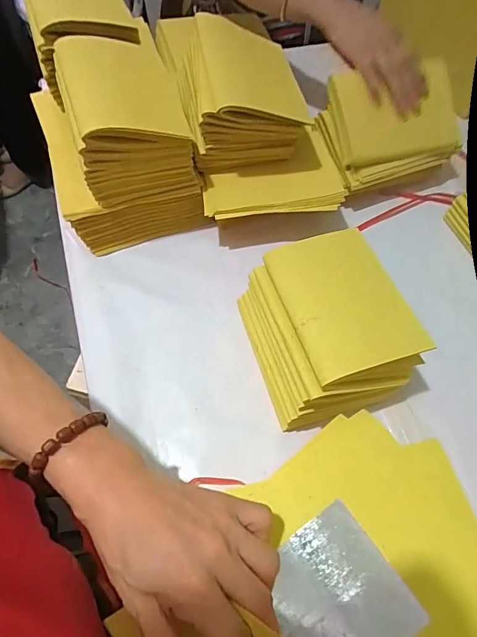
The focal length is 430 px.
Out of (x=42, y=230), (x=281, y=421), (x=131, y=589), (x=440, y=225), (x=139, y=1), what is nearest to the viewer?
(x=131, y=589)

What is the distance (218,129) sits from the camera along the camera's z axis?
0.468 meters

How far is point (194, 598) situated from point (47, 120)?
64.8 centimetres

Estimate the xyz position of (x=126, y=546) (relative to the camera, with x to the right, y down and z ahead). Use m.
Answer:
(-0.061, 0.123, 0.230)

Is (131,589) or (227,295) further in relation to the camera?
(227,295)

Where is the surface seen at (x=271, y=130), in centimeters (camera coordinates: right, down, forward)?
(3.7, -21.2, 47.9)

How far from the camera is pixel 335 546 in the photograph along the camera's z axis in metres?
0.301

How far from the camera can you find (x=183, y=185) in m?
0.505

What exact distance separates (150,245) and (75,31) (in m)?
0.257

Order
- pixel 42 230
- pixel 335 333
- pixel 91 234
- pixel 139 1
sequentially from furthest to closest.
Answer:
pixel 42 230 > pixel 139 1 > pixel 91 234 > pixel 335 333

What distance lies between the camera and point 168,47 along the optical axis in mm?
679

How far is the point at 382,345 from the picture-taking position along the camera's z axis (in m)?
0.363

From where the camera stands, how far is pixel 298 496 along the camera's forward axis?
31.6cm

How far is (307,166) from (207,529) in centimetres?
45.1

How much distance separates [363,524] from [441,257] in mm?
449

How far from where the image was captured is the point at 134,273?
0.537 metres

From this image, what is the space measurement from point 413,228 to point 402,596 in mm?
481

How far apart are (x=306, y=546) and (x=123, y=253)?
403 millimetres

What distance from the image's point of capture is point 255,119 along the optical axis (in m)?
0.457

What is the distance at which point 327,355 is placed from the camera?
14.53 inches

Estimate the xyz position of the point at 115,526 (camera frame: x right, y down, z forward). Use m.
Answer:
(-0.068, 0.115, 0.236)

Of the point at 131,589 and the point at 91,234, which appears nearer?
the point at 131,589
